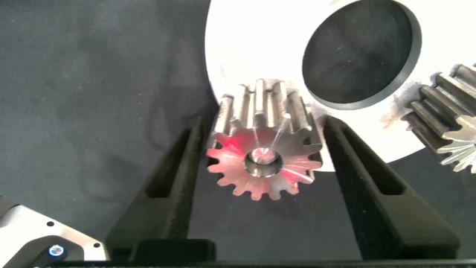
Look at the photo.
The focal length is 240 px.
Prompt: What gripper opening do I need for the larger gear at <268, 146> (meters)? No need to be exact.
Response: For the larger gear at <268, 146>, the width is 0.04 meters.

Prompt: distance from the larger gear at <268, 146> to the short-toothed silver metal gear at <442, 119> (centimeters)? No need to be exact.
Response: From the larger gear at <268, 146> to the short-toothed silver metal gear at <442, 119> it is 8 centimeters.

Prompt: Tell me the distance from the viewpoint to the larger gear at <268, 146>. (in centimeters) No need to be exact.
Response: The camera is separated from the larger gear at <268, 146> by 10 centimeters.

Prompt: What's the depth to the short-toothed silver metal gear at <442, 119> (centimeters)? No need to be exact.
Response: In camera coordinates, the short-toothed silver metal gear at <442, 119> has a depth of 10 centimeters.

